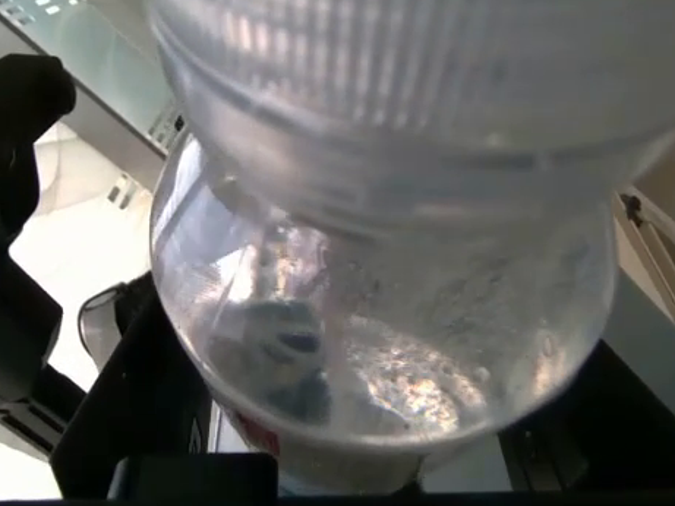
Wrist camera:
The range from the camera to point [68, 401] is 11.1 in.
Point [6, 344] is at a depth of 9.5 in.
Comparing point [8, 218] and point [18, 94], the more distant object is point [8, 218].
